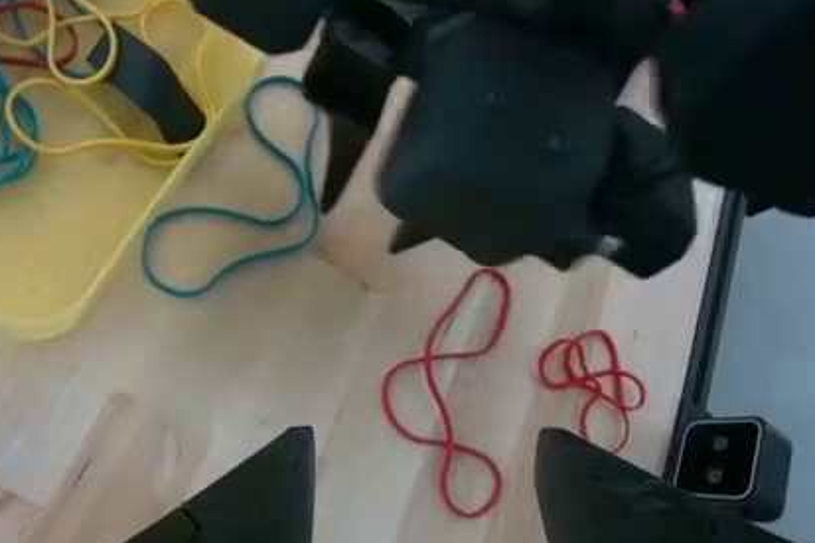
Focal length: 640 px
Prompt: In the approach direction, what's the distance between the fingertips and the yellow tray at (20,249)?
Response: 14.0 cm

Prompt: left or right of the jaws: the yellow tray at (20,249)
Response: left

